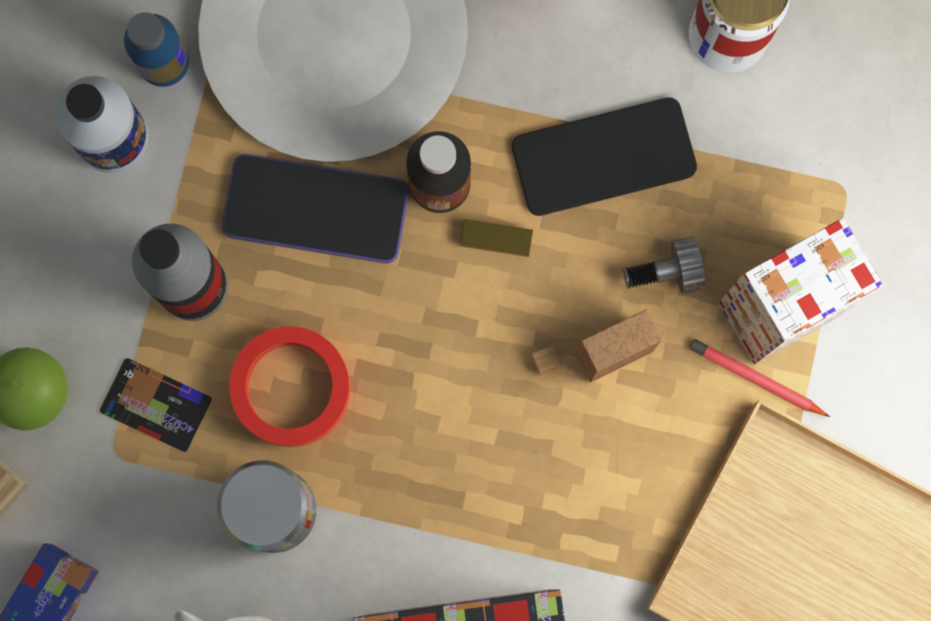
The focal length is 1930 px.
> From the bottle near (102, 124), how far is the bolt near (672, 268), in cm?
51cm.
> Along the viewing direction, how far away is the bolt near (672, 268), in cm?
168cm.
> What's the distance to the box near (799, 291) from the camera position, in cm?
155cm.
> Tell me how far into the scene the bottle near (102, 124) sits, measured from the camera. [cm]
162cm.
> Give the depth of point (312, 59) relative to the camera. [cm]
174cm.
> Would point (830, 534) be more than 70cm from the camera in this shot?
Yes.
